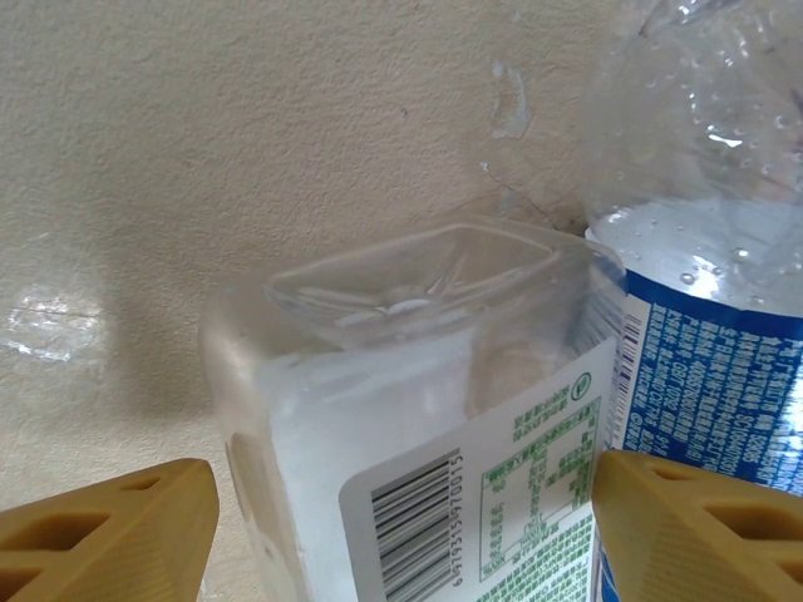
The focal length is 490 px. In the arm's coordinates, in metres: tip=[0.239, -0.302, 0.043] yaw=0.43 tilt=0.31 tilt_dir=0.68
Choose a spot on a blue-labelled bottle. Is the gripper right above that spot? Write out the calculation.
Blue-labelled bottle: at (715, 364)
Where the gripper would land: (400, 476)
Offset right in the picture ~ 0.045 m
Offset up in the picture ~ 0.029 m
Picture right, in the arm's axes = (cos(yaw), sin(yaw)) = (cos(0.43), sin(0.43)) = (0.909, 0.417)
Picture up, in the arm's axes = (-sin(yaw), cos(yaw)) = (-0.417, 0.909)
Move = offset right * picture right + offset up * picture up = 0.045 * (0.909, 0.417) + 0.029 * (-0.417, 0.909) = (0.029, 0.045) m
Target = tip + move = (0.239, -0.302) + (0.029, 0.045) = (0.268, -0.257) m
Distance to move = sqrt(0.029**2 + 0.045**2) = 0.054 m
Lined up (within 0.02 m)? 0.054 >= 0.02, so no
